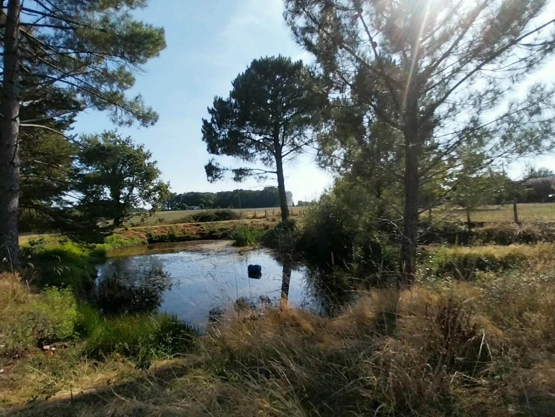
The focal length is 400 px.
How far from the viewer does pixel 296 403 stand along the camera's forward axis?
8.76 ft

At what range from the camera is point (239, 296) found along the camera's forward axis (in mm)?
7440

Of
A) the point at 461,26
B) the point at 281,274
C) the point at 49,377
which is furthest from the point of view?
the point at 281,274

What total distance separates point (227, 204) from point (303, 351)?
41886mm

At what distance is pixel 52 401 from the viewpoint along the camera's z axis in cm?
328

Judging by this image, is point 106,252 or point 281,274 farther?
point 106,252

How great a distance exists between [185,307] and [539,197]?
62.7 feet

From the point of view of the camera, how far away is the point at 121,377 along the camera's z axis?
3.73 m

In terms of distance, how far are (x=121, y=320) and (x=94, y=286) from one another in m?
4.53

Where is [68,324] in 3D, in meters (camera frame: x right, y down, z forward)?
(-3.22, 1.79, 6.11)

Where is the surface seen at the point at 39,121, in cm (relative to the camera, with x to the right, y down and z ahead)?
(-592, -217, 985)

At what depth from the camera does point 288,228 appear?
2062cm

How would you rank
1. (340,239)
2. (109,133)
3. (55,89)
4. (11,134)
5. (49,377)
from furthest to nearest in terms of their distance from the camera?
(109,133)
(340,239)
(55,89)
(11,134)
(49,377)

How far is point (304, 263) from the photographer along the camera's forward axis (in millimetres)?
15413

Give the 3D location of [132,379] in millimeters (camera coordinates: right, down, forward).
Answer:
(-1326, 1560, 3616)

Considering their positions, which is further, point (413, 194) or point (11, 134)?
point (11, 134)

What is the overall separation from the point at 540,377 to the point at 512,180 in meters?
3.55

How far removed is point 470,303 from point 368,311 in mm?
978

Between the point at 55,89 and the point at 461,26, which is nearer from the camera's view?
the point at 461,26

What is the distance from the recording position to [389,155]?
583 cm

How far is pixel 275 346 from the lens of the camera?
3.52m

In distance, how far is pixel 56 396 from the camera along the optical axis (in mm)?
3427

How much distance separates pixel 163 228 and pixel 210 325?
23.9 m
